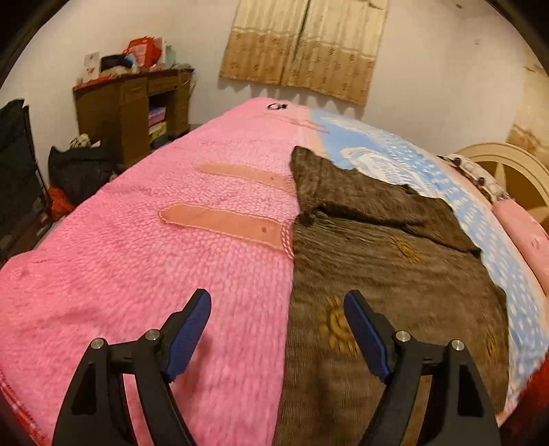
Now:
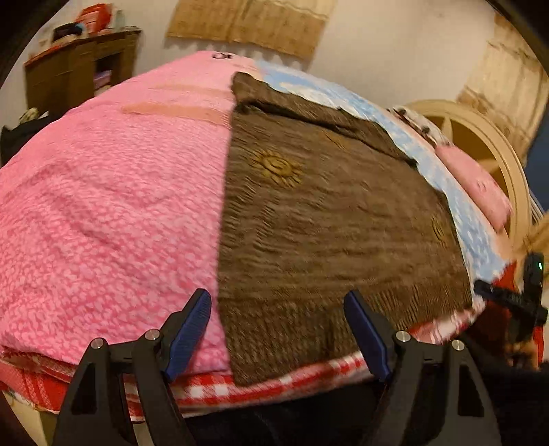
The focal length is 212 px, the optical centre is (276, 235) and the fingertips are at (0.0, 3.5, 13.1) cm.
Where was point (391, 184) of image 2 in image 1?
[456, 302]
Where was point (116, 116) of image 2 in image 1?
[153, 226]
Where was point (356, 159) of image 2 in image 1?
[426, 278]
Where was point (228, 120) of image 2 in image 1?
[290, 239]
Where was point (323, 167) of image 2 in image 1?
[392, 309]
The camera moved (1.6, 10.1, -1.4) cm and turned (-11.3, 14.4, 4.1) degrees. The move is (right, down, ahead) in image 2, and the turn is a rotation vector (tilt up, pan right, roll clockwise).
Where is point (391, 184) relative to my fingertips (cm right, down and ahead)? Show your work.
In image 1: (456, 302)
Lens distortion: too large to triangulate
Depth: about 26.2 cm
Right of the camera: about 16.4 cm
Down from the camera: about -7.3 cm
Offset = (right, down, depth) - fingertips = (16.4, -7.3, 26.2) - (0.0, 3.5, 13.1) = (16.4, -10.8, 13.1) cm
Would the fingertips close on that exact spot? no
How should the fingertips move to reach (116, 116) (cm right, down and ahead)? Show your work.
In image 1: (153, 226)
Lens distortion: too large to triangulate
Depth: about 15.9 cm
Right of the camera: about -18.2 cm
Down from the camera: about -13.6 cm
Offset = (right, down, depth) - fingertips = (-18.2, -13.6, 15.9) - (0.0, 3.5, 13.1) = (-18.2, -17.1, 2.8) cm
Would the fingertips close on that exact spot? no
